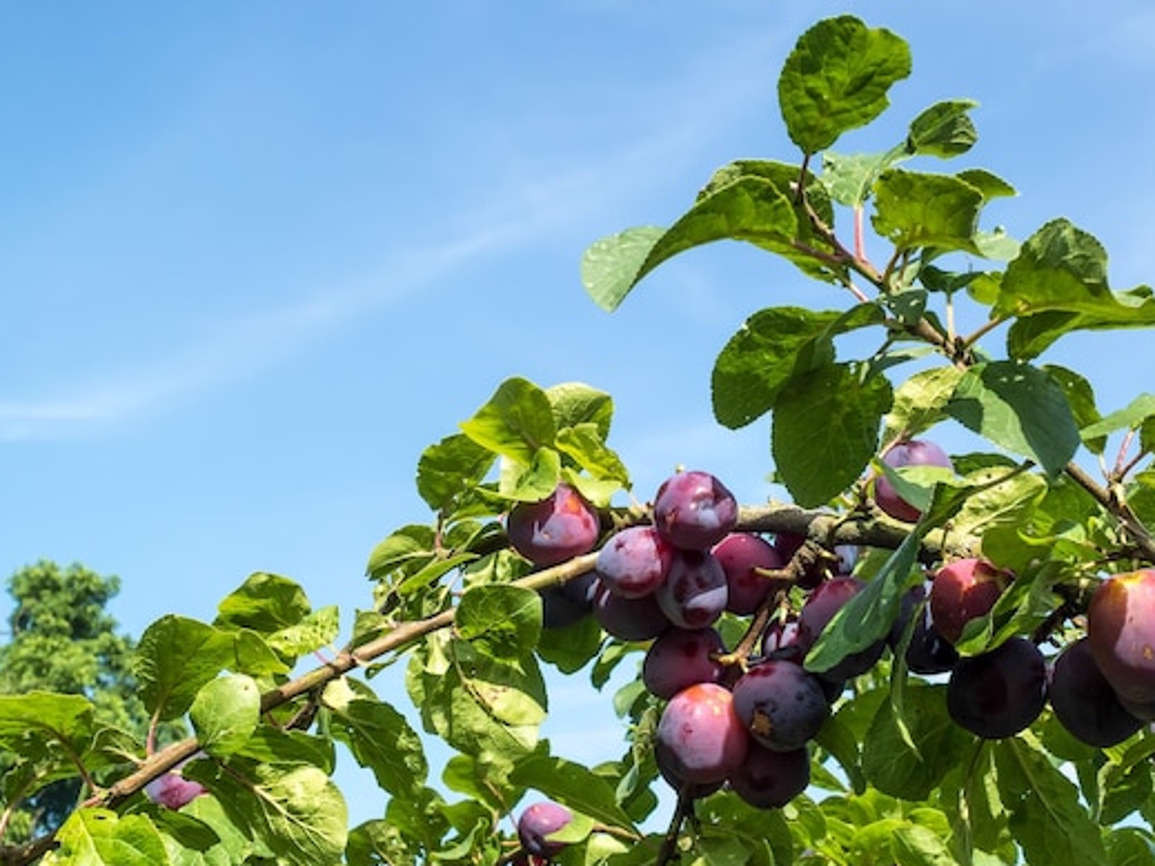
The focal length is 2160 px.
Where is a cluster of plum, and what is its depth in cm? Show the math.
Pixel: (684, 635)
Edges: (568, 488), (808, 778)
Apparent size = sqrt((808 - 568)^2 + (778 - 488)^2) = 376 px
True size ≈ 15.0 cm
Depth = focal length * true size / apparent size = 2160 * 15.0 / 376 = 86.2 cm
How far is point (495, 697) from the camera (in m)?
0.925
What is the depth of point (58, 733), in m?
0.860
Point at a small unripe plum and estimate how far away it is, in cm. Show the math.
Pixel: (1140, 633)
Edges: (1131, 571), (1149, 700)
Apparent size = sqrt((1149 - 1131)^2 + (700 - 571)^2) = 130 px
True size ≈ 4.6 cm
Depth = focal length * true size / apparent size = 2160 * 4.6 / 130 = 76.4 cm
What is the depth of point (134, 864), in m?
0.832
